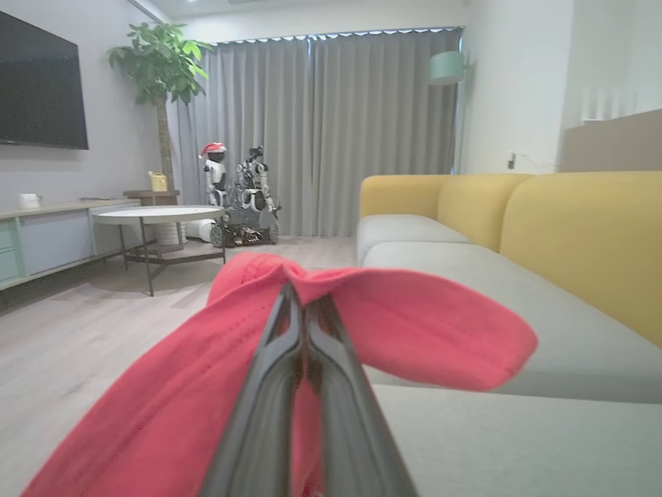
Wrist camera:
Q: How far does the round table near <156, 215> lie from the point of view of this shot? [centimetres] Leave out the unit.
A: 180.3
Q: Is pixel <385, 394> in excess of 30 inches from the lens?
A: No
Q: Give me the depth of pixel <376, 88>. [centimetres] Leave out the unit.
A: 362.5
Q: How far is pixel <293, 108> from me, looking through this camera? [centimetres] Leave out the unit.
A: 372.2
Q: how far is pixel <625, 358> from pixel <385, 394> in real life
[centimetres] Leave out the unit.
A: 47.7
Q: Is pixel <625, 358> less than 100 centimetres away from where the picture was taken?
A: Yes
